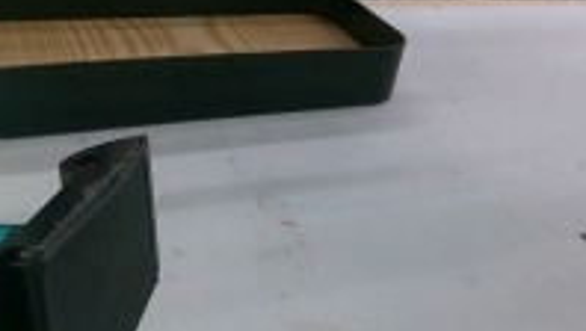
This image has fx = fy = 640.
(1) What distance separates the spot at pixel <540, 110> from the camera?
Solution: The z-distance from the camera to the spot at pixel <540, 110> is 34.3 cm.
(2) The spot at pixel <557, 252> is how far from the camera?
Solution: The camera is separated from the spot at pixel <557, 252> by 24.1 cm.
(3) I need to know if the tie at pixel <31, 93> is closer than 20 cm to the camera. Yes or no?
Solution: I can't find the tie in this picture.
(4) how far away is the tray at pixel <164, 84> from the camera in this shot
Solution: Along the camera's viewing axis, the tray at pixel <164, 84> is 27.3 cm out.
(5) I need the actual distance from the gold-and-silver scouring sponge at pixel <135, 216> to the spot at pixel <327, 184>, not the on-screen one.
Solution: I don't see a gold-and-silver scouring sponge.
